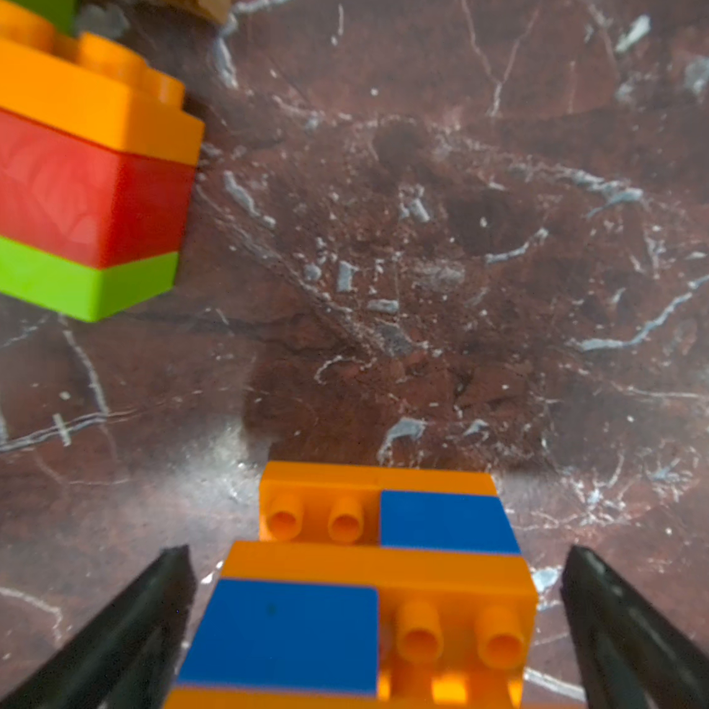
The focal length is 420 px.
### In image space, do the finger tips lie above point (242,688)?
yep

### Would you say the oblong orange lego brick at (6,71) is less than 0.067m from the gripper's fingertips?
nope

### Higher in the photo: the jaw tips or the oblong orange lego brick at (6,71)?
the oblong orange lego brick at (6,71)

